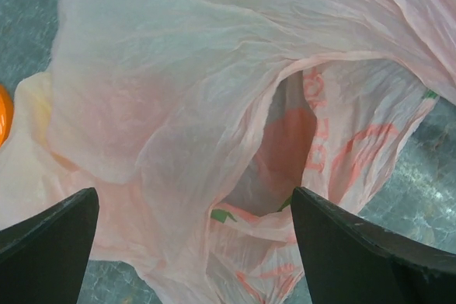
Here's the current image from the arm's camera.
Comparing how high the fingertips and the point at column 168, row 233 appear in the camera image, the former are higher.
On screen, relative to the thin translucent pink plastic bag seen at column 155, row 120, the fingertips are lower.
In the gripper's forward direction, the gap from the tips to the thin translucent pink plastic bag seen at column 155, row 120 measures 4.7 cm.
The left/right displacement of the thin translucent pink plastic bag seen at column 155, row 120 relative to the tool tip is 2.1 cm to the left.
